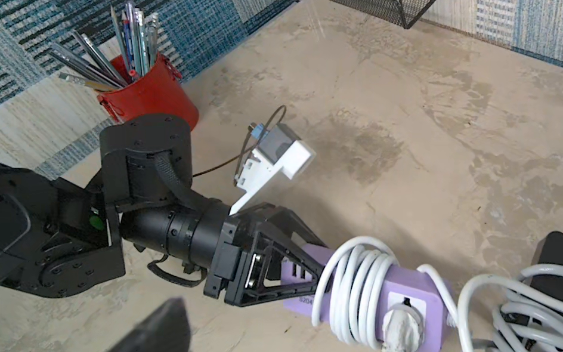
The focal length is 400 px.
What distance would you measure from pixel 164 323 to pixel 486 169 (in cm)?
43.2

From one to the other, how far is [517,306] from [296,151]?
9.11 inches

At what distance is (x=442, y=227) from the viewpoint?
430mm

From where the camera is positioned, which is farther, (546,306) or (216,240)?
(216,240)

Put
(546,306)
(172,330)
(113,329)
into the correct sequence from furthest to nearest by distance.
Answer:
(113,329), (546,306), (172,330)

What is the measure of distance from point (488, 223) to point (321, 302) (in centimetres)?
19.2

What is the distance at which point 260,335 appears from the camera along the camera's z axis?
1.490 ft

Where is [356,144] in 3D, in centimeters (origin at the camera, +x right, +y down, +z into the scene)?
(10.3, -4.0, 54.3)

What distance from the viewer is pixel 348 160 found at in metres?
0.53

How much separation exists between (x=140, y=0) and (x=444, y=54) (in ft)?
1.73

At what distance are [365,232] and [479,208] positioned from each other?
13.1 cm

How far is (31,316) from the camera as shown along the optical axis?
0.59m

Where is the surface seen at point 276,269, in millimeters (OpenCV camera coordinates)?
(1, 76, 398)

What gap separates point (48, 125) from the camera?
2.537 ft

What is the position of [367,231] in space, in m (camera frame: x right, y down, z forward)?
(0.101, 0.058, 0.466)

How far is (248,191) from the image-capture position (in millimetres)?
419

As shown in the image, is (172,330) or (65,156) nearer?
(172,330)

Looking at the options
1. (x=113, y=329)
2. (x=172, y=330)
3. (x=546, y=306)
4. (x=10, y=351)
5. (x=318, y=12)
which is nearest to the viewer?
(x=172, y=330)

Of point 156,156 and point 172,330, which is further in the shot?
point 156,156

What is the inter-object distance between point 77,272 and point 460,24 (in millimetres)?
579

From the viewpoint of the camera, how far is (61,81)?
748 mm

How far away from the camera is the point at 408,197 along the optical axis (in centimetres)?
46.7

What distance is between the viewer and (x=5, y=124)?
73.9 cm
